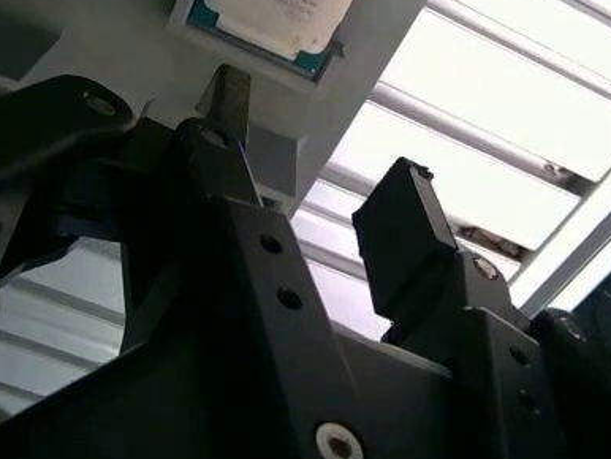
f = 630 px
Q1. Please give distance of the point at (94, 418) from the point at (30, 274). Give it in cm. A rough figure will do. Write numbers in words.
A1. twenty-five centimetres

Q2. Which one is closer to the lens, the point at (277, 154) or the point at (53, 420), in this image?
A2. the point at (53, 420)

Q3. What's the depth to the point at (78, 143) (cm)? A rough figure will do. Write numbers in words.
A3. ten centimetres

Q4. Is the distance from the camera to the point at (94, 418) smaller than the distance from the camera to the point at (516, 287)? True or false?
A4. true

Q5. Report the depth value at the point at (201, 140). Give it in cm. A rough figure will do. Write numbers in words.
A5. eleven centimetres

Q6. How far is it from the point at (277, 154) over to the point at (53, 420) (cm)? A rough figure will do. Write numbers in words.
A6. seventeen centimetres

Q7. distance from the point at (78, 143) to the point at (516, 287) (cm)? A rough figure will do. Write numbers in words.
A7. twenty-four centimetres

